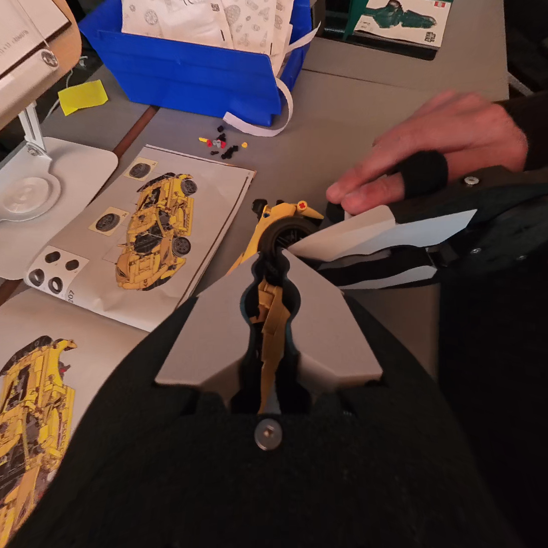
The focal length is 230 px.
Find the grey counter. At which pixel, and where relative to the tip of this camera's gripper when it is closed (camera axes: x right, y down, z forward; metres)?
[341,142], offset (0.107, -0.195, 0.214)

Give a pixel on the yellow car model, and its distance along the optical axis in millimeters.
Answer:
(274,299), 145 millimeters

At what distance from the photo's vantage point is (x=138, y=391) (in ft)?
0.20

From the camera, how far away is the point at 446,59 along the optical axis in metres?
0.45

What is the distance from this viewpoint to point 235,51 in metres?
0.29

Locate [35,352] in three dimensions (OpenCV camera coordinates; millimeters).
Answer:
(-246, 81, 237)

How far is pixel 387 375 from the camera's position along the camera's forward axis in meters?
0.07

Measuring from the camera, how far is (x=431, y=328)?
25.5 cm

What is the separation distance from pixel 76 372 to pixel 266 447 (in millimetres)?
275

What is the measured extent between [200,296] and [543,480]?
0.995 ft

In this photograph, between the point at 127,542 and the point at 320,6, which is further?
the point at 320,6

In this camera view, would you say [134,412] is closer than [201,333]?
Yes

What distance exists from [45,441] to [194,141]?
0.41 m

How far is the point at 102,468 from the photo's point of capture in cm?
4.7

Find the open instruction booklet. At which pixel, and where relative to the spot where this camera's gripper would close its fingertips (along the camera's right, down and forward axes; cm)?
[139, 237], offset (-17.4, -3.3, 14.4)

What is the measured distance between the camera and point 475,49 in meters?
0.46

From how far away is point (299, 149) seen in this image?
1.191ft

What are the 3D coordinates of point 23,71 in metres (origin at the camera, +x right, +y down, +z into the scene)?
(-0.233, -0.188, 0.214)

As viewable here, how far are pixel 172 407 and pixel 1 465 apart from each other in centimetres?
30.6

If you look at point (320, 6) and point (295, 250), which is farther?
point (320, 6)
